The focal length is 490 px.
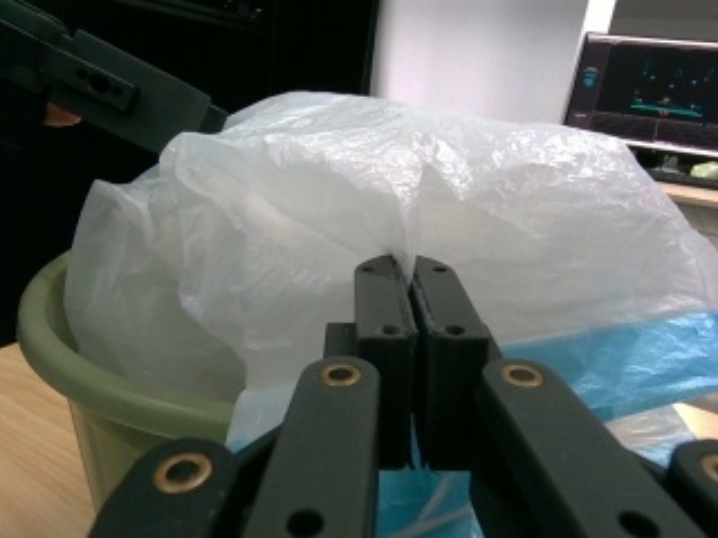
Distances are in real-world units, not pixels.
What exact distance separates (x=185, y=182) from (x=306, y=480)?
0.103 meters

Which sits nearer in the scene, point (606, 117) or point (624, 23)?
point (606, 117)

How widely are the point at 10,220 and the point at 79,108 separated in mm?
1137

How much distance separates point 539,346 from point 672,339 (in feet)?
0.109

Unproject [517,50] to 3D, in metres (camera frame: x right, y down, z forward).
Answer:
(0.543, -0.750, 1.666)

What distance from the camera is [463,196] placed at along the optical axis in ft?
0.430

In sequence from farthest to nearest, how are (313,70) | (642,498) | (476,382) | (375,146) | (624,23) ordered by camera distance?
1. (624,23)
2. (313,70)
3. (375,146)
4. (476,382)
5. (642,498)

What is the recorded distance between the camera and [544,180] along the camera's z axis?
13.9 cm

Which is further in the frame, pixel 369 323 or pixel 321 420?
pixel 369 323

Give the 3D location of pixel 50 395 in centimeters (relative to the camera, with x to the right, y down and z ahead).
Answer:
(-27.7, 11.4, 43.5)

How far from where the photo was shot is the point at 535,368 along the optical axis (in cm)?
7.1

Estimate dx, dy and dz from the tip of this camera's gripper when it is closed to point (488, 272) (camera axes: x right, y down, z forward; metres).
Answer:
(0.025, -0.006, 0.014)

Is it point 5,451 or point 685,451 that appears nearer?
point 685,451

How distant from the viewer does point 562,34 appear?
1.601m

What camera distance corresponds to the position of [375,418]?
0.202 feet

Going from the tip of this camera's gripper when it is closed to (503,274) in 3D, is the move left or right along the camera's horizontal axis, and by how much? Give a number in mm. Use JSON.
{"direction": "right", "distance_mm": 29}

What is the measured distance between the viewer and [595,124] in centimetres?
166.7

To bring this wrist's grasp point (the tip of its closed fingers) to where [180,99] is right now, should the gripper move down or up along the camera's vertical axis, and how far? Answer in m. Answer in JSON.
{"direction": "up", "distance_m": 0.064}

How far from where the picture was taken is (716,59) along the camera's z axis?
148.5 centimetres

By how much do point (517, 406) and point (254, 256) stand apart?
8.0 centimetres

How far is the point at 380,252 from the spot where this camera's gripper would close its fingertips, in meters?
0.011

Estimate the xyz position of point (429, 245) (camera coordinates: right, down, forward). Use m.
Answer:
(0.018, -0.006, 0.126)

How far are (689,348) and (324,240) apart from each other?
0.095m

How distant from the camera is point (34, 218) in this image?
1114 millimetres

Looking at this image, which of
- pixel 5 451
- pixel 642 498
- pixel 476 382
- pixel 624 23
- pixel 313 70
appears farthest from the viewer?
pixel 624 23

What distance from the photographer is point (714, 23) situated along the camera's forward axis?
208.55 inches

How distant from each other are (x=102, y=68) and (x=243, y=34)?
1453 millimetres
